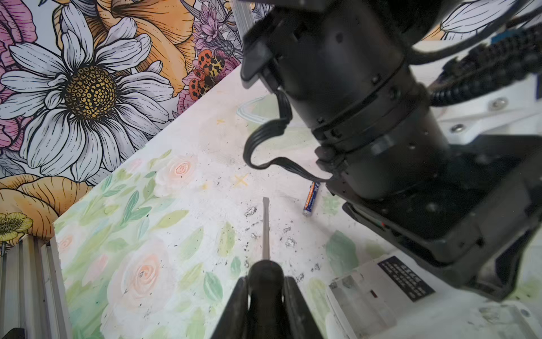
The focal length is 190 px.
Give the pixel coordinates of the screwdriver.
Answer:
[266,229]

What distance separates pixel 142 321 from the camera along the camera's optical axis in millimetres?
220

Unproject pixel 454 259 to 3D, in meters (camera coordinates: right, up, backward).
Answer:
(0.081, -0.032, -0.082)

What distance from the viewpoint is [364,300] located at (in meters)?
0.155

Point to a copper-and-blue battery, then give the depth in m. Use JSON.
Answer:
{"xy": [311, 198], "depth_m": 0.243}

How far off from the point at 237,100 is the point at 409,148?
0.422m

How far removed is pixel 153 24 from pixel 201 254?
1.616 feet

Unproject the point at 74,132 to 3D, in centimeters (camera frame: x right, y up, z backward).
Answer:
(-39.5, 9.3, -39.2)

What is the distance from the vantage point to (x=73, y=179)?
1.363 ft

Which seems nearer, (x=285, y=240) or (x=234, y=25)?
(x=285, y=240)

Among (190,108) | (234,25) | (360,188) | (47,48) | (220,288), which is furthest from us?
(234,25)

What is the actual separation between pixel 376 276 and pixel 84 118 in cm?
56.5

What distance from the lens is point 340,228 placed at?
0.700 ft

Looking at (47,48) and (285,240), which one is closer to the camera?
(285,240)

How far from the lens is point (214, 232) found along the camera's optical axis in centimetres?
26.1

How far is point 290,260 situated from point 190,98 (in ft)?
1.700

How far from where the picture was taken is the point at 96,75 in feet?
1.281

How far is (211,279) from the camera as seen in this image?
0.224m

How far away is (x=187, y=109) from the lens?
0.552 metres
